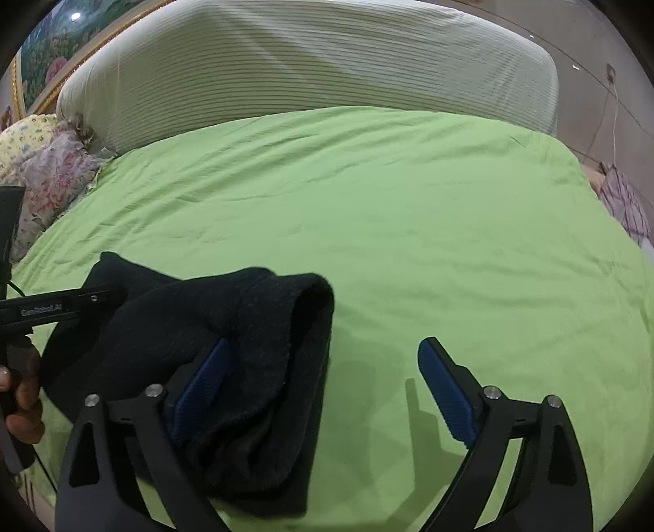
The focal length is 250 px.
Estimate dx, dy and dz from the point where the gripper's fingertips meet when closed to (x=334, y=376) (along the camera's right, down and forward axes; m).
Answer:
(0.005, 0.028, 0.014)

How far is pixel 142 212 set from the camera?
287mm

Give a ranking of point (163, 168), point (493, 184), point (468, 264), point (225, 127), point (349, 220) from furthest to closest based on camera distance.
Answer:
point (225, 127) → point (163, 168) → point (493, 184) → point (349, 220) → point (468, 264)

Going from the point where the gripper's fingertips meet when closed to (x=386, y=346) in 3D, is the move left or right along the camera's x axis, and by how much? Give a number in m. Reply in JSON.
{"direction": "right", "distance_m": 0.039}

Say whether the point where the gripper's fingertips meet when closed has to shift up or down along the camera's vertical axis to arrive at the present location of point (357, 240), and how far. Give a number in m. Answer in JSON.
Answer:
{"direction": "up", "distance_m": 0.062}

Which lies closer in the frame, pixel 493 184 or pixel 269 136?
pixel 493 184

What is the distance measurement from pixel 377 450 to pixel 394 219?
0.197 metres

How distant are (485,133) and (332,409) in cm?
51.5

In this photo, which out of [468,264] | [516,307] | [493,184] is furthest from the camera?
[493,184]

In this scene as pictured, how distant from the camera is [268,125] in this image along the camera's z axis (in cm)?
39.5

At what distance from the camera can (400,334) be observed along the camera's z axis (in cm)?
15.8

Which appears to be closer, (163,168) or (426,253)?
(426,253)

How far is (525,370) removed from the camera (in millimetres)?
122

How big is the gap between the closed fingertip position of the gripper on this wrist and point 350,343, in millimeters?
34

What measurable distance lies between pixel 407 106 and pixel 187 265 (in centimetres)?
49.5

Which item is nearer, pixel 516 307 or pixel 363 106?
pixel 516 307

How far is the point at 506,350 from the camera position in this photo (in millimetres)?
135

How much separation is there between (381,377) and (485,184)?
0.283 meters

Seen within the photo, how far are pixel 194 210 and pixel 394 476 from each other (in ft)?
1.098

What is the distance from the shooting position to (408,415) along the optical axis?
122 mm

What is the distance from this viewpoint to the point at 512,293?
0.164 meters

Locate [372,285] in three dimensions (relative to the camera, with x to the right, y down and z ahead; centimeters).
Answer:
(3.6, 1.2, 18.7)

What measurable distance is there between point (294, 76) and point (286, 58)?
0.042 m

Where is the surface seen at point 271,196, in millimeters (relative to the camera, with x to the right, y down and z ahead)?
(-63, -87, 286)

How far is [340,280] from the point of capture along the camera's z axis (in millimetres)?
193

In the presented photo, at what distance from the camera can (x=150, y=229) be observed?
0.266 m

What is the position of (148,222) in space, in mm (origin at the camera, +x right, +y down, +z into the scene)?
(-238, -64, 274)
